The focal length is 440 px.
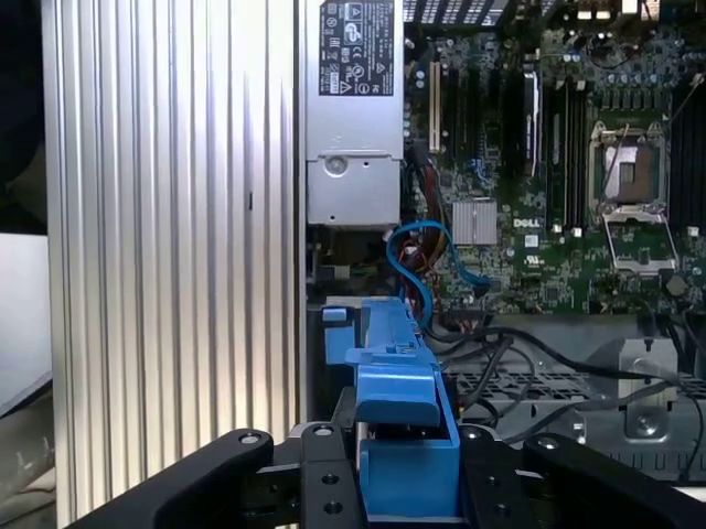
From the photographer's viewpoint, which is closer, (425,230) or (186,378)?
(425,230)

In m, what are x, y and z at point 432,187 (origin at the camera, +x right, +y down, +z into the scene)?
(0.068, -0.070, 0.370)

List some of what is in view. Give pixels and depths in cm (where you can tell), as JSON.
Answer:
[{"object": "thin blue wire", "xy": [394, 251]}, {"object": "blue carrier", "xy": [403, 442], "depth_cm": 11.1}]

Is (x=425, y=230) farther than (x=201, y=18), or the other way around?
(x=201, y=18)

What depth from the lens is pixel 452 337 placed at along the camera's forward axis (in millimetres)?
438

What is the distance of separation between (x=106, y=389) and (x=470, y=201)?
1.409ft

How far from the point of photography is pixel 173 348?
0.460 meters

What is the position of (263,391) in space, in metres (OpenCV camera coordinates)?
(-0.094, 0.129, 0.463)

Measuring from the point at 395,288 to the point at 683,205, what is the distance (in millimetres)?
307

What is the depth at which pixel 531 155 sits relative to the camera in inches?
14.47

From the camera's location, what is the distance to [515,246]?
442mm

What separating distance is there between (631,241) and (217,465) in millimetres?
472

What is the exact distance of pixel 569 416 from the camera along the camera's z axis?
1.070ft

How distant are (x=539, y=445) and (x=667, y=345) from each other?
0.331 m

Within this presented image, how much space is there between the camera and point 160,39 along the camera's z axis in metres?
0.453

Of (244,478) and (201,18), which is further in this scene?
(201,18)

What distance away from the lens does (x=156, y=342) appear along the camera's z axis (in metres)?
0.460

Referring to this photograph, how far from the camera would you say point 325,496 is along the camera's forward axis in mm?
89
